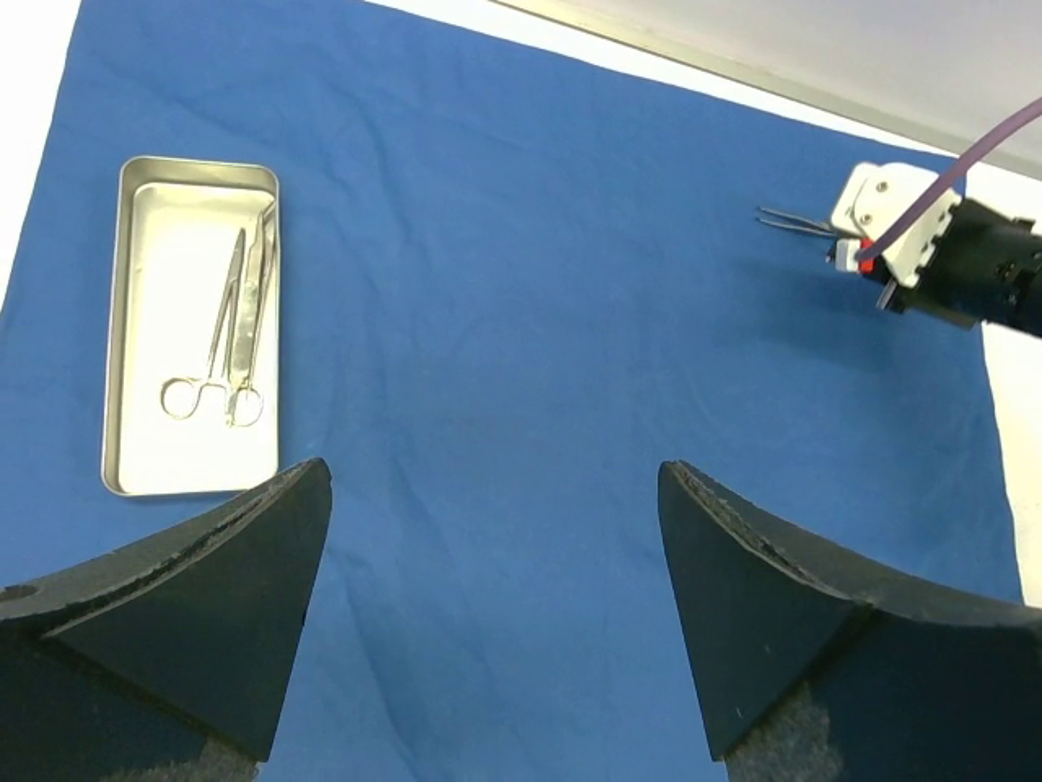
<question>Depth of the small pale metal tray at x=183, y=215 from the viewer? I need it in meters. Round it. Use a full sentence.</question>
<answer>The camera sees the small pale metal tray at x=183, y=215 at a depth of 0.40 m.</answer>
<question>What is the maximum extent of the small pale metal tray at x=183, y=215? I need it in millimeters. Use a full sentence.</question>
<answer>Measured along its longest side, the small pale metal tray at x=183, y=215 is about 210 mm.</answer>
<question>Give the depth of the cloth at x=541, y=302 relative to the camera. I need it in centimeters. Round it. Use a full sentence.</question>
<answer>From where the picture was taken, the cloth at x=541, y=302 is about 46 cm away.</answer>
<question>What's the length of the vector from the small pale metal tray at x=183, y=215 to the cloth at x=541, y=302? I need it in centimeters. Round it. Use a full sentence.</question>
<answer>The vector from the small pale metal tray at x=183, y=215 to the cloth at x=541, y=302 has a length of 24 cm.</answer>
